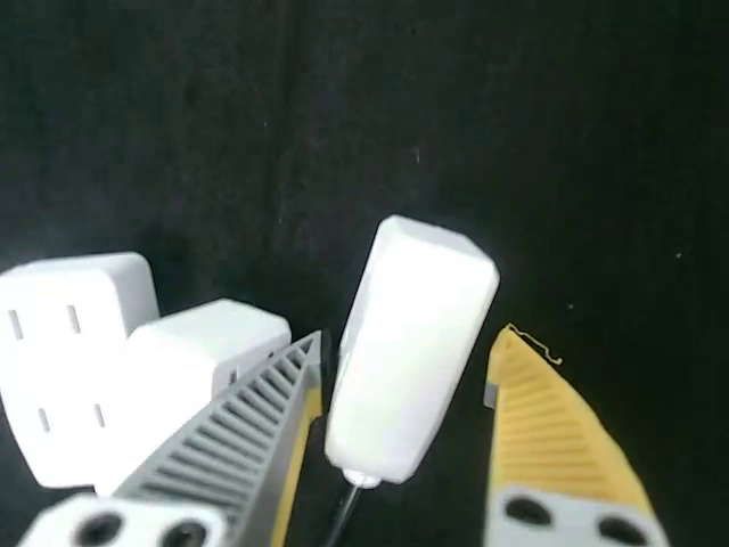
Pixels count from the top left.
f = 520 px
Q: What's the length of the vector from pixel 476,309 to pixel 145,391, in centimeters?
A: ~6.9 cm
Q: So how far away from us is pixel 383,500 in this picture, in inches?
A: It's roughly 5.6 in from the lens.
